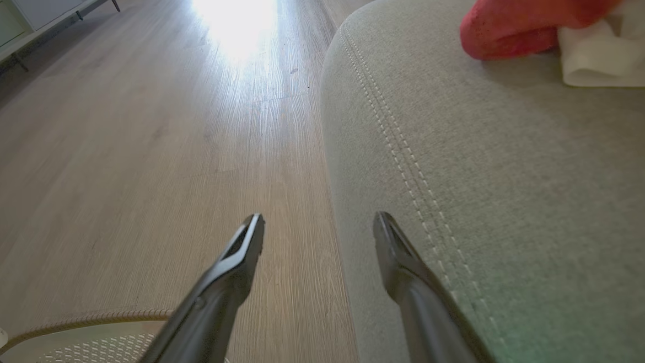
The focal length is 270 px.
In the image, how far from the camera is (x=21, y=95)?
1091 mm

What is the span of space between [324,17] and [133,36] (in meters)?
1.057

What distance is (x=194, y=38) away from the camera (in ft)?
4.198

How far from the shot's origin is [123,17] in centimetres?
171.6

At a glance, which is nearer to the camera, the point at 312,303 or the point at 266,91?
the point at 312,303

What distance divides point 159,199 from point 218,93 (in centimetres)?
45.0

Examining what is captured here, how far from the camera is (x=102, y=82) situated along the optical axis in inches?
42.20

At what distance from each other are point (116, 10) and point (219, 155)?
218.7 cm

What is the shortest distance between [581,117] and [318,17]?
1.374m

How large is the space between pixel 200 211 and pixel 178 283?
0.155m

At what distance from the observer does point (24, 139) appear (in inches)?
33.35

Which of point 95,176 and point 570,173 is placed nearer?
point 570,173

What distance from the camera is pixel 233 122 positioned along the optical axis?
776 mm

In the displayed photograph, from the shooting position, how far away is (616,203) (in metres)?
0.101

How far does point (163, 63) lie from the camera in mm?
1121

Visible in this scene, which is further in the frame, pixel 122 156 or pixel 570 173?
pixel 122 156

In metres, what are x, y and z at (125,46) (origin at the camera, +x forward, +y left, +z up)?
(1.329, 1.005, 0.690)

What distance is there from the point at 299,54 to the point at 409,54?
2.993 feet

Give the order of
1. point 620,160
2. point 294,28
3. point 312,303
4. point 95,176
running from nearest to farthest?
point 620,160 < point 312,303 < point 95,176 < point 294,28

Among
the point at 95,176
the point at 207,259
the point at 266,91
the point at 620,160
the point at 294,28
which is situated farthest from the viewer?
the point at 294,28

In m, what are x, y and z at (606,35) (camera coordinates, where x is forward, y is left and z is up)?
(0.126, -0.137, 0.070)

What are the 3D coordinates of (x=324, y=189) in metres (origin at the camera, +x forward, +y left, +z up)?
(0.576, -0.003, -0.017)

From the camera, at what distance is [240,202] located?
22.64 inches
